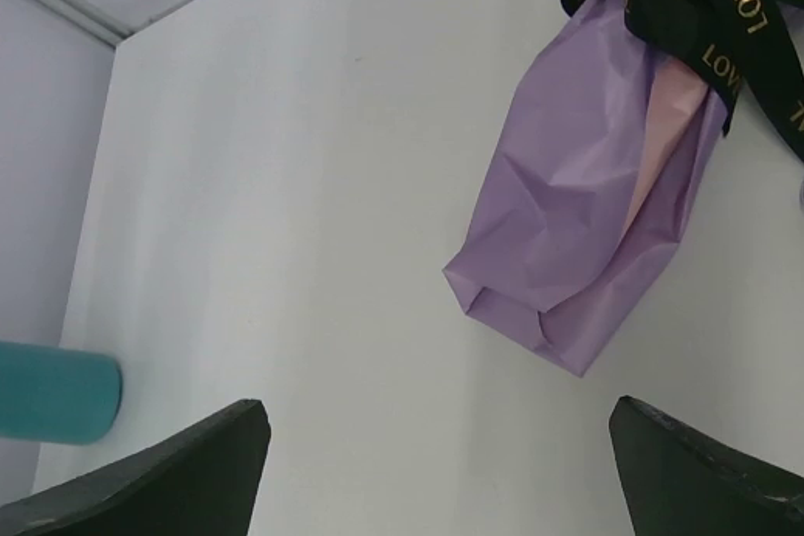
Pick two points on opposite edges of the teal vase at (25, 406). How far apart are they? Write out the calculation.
Actual size ≈ 8.9 cm
Endpoints: (22, 439), (32, 346)
Size in the image = √((32 − 22)² + (439 − 346)²) = 94 px
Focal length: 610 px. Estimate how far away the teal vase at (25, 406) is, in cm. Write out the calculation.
Depth = focal length × actual size ÷ size in the image = 610 × 8.9 ÷ 94 = 57.8 cm
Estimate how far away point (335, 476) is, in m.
0.452
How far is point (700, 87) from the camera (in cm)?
30.5
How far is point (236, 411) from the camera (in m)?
0.133
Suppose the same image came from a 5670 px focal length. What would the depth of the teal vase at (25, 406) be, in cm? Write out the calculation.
Depth = focal length × actual size ÷ size in the image = 5670 × 8.9 ÷ 94 = 536.8 cm
